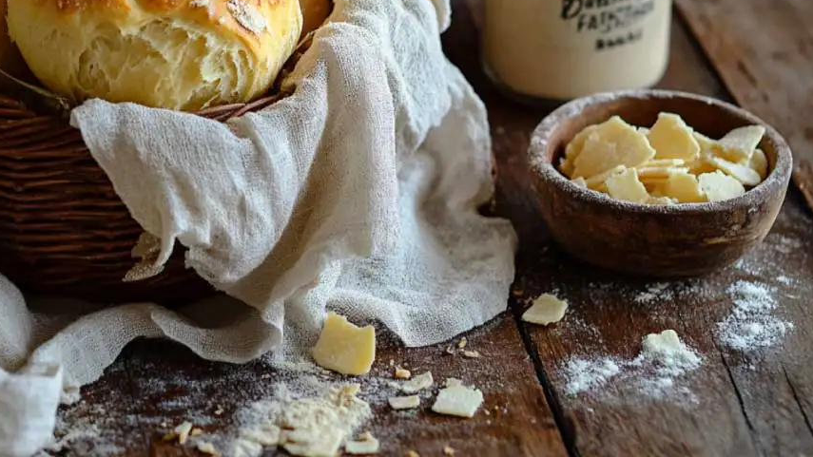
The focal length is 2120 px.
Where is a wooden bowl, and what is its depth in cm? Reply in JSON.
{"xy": [653, 222], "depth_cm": 77.0}
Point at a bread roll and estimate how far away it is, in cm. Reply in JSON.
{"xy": [153, 7], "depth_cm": 72.2}
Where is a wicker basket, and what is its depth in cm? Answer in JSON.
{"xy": [23, 192], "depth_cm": 74.9}
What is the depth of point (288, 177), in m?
0.733
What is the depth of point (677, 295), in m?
0.787
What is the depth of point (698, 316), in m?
0.775
